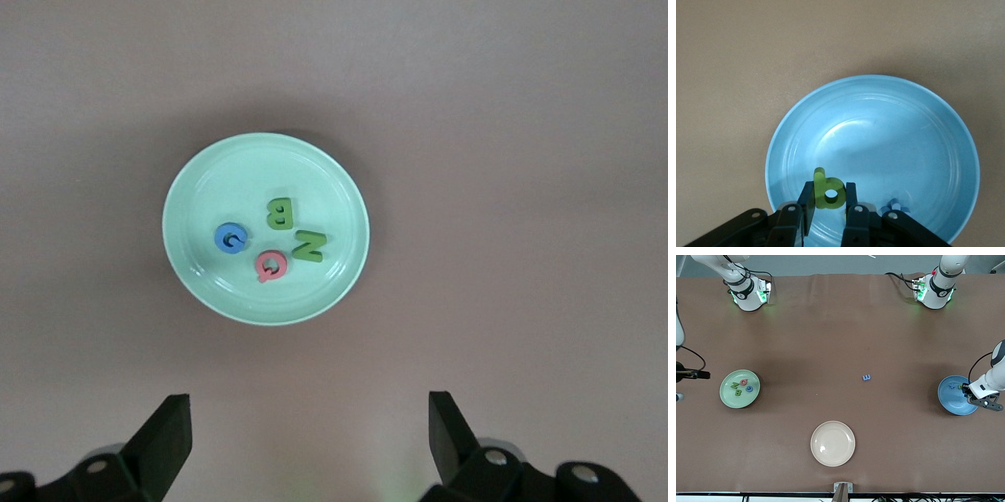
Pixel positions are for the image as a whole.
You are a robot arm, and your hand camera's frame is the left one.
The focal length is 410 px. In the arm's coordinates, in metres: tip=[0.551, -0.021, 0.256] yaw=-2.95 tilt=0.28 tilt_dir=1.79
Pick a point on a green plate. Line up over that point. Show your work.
Green plate: at (199, 173)
Spot straight below the gripper: (320, 212)
Offset right in the picture: about -0.112 m
Offset up in the picture: about 0.043 m
Picture right, in the arm's axes = (cos(yaw), sin(yaw)) = (cos(-2.95), sin(-2.95)) = (-0.982, -0.190)
Picture up, in the arm's axes = (-sin(yaw), cos(yaw)) = (0.190, -0.982)
Move = offset right * picture right + offset up * picture up = -0.112 * (-0.982, -0.190) + 0.043 * (0.190, -0.982) = (0.118, -0.021) m
New position = tip + move = (0.551, -0.021) + (0.118, -0.021) = (0.669, -0.042) m
Distance to move = sqrt(0.118^2 + (-0.021)^2) = 0.120 m
Lined up before the move (within 0.02 m)? 0.120 >= 0.02, so no
